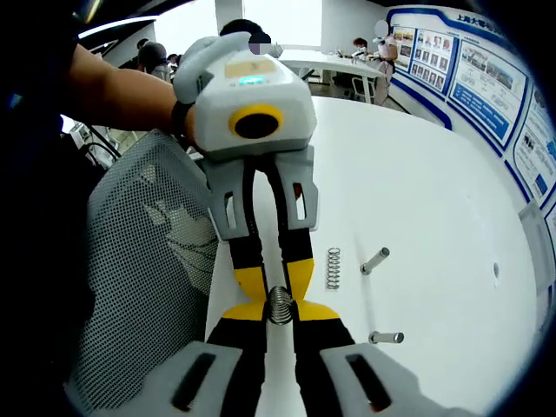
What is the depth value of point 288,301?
4.7 inches
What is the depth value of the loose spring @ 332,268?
8.8 inches
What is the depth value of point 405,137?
16.8 inches
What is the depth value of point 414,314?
6.8 inches
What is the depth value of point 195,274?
8.9 inches
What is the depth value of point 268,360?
6.2 inches
